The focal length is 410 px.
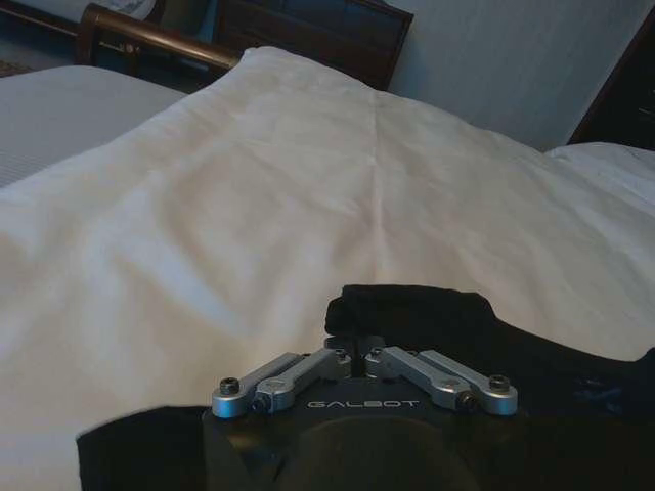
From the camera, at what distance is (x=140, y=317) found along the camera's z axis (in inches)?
8.65

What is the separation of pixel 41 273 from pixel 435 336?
0.784 feet

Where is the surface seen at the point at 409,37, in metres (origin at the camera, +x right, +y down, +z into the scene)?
(0.563, -1.511, 2.842)

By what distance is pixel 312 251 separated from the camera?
0.31 meters

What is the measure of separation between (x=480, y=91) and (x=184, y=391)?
330.1 cm

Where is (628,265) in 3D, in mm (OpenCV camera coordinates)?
(396, 19, 532)

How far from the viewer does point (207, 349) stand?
216 millimetres

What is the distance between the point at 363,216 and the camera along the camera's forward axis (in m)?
0.39

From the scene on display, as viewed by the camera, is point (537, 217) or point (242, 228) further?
point (537, 217)

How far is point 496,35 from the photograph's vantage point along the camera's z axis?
9.226 ft

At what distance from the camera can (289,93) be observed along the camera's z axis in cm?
76.6

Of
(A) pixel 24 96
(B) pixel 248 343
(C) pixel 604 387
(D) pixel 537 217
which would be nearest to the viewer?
(B) pixel 248 343

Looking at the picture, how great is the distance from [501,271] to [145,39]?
121.4 cm

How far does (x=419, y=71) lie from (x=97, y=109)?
2.58 meters

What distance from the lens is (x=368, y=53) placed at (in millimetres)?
2474

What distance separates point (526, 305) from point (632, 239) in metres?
0.39

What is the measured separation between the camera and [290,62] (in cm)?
105.3

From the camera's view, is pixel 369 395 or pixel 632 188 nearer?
pixel 369 395

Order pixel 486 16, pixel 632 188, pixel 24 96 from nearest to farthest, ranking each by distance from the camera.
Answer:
1. pixel 24 96
2. pixel 632 188
3. pixel 486 16

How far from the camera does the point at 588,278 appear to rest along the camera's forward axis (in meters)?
0.45

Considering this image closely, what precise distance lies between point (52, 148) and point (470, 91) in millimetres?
2957

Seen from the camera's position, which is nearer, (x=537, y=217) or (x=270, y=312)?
(x=270, y=312)

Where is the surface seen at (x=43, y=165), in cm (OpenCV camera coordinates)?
(-45.0, -13.5, 63.0)
